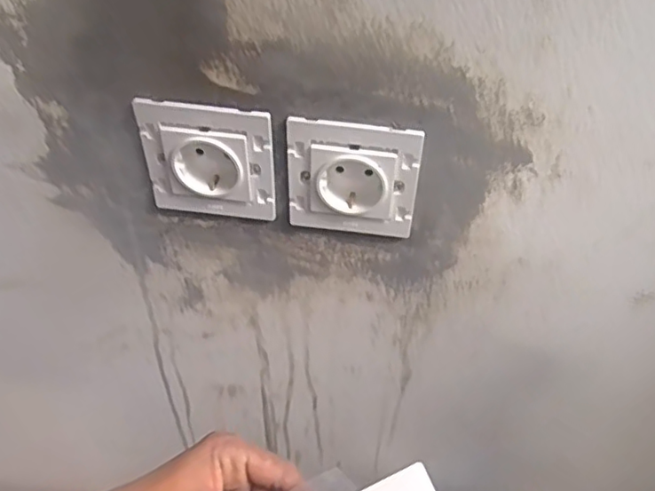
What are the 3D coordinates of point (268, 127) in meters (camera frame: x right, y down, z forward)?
(-0.035, -0.071, 0.361)

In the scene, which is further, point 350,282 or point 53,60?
point 350,282

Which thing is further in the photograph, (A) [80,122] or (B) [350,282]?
(B) [350,282]

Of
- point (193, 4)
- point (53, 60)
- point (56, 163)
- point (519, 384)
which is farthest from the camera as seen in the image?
point (519, 384)

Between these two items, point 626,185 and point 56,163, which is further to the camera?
point 56,163

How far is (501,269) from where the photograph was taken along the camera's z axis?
16.24 inches

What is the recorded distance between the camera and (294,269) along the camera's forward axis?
0.44 metres

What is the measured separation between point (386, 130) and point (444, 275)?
0.13 meters

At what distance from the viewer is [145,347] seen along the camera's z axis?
1.781ft

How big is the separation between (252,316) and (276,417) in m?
0.16

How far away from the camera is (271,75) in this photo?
0.34 metres

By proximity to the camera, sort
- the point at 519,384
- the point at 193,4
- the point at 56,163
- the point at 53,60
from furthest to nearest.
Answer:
the point at 519,384 > the point at 56,163 > the point at 53,60 > the point at 193,4

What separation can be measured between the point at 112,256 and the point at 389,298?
0.22m

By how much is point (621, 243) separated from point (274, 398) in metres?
0.35

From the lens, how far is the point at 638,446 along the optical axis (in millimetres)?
539

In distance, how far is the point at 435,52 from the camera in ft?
1.03

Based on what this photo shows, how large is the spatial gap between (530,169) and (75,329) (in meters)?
0.41

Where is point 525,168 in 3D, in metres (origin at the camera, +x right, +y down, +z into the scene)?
(0.121, -0.047, 0.353)

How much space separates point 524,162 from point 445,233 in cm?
7.5

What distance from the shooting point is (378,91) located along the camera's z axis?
0.34 meters

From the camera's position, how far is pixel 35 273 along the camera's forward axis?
1.659ft

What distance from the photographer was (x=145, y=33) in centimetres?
34.1

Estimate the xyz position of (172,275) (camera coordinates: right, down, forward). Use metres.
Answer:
(-0.122, 0.024, 0.471)
